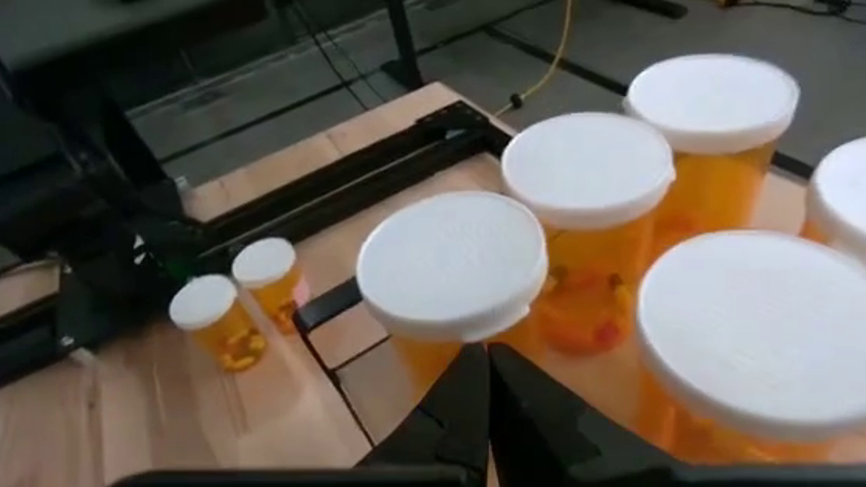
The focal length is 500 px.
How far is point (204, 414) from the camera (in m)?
0.361
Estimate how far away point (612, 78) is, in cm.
231.5
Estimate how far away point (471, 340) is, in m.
0.109
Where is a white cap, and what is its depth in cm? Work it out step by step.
Pixel: (453, 258)
Edge pixels: (357, 266), (547, 266)
Apparent span = 547 - 357 = 190 px
Physical span: about 4.4 cm
Distance = focal length * physical span / apparent span = 500 * 4.4 / 190 = 11.6 cm
